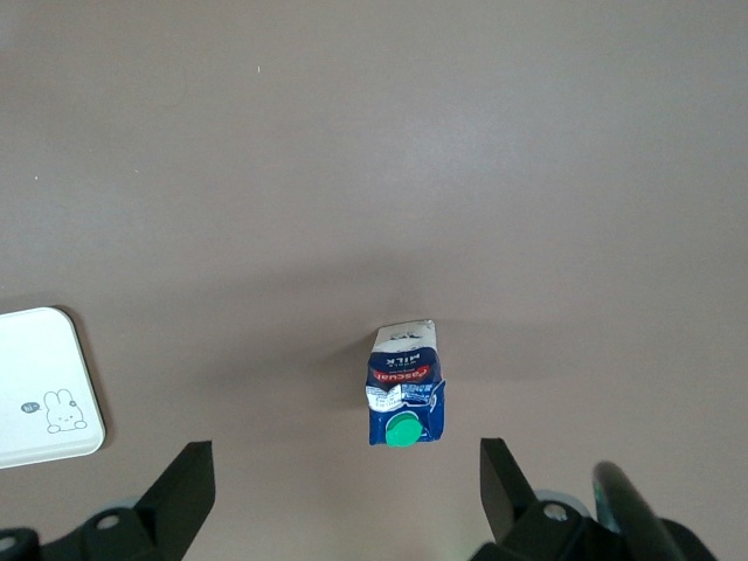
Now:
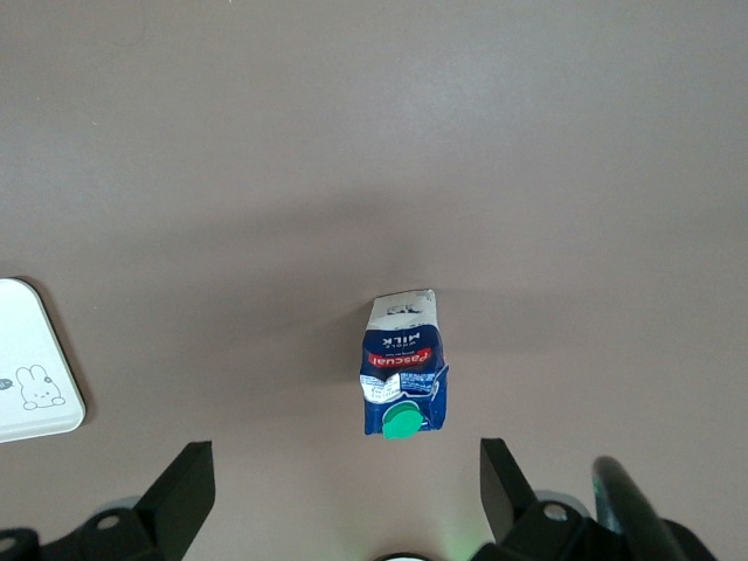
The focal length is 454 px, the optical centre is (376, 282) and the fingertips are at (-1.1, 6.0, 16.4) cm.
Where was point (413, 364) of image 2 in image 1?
[413, 378]
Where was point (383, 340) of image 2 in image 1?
[387, 361]
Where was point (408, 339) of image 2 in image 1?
[409, 359]
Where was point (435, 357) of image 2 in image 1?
[433, 372]
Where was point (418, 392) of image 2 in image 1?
[417, 402]
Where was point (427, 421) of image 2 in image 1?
[426, 432]
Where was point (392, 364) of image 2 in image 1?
[394, 379]
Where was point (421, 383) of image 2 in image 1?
[420, 394]
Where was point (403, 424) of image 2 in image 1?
[404, 432]
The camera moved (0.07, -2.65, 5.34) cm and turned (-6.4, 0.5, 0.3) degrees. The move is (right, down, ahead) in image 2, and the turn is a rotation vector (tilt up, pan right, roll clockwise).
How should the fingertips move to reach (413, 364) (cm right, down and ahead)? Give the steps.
Same point in image 1: (413, 378)
Lens distortion: small
With the camera's turn undone = (413, 378) rotated by (6.4, -0.5, -0.3) degrees = (409, 326)
Disparity in y = 326 - 364 = -38 px
Pixels from centre = 326 - 282 = 44 px
Depth = (focal length · move down - pixels from centre · move ahead) / disparity = (454 · (-2.65) - 44 · 5.34) / (-38) = (-1203.1 - 234.96) / (-38) = -1438.06 / (-38) = 37.8 cm
Right of the camera = (x - centre x) · depth / focal length = (413 - 376) · 37.8 / 454 = 3.1 cm
Down from the camera = (y - centre y) · depth / focal length = (364 - 282) · 37.8 / 454 = 6.8 cm
From the fingertips = (right, down, depth) - fingertips = (3.1, 6.8, 37.8) - (-1.1, 6.0, 16.4) = (4.2, 0.8, 21.4) cm
Would the fingertips close on that exact spot? no
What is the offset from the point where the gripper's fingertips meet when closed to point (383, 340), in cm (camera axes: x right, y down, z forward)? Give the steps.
Same point in image 1: (387, 361)
Lens distortion: small
With the camera's turn undone = (387, 361) rotated by (6.4, -0.5, -0.3) degrees = (383, 309)
Disparity in y = 309 - 340 = -31 px
Pixels from centre = 309 - 282 = 27 px
Depth = (focal length · move down - pixels from centre · move ahead) / disparity = (454 · (-2.65) - 27 · 5.34) / (-31) = (-1203.1 - 144.18) / (-31) = -1347.28 / (-31) = 43.5 cm
Right of the camera = (x - centre x) · depth / focal length = (383 - 376) · 43.5 / 454 = 0.7 cm
Down from the camera = (y - centre y) · depth / focal length = (340 - 282) · 43.5 / 454 = 5.6 cm
From the fingertips = (right, down, depth) - fingertips = (0.7, 5.6, 43.5) - (-1.1, 6.0, 16.4) = (1.8, -0.4, 27.1) cm
Would the fingertips close on that exact spot? no
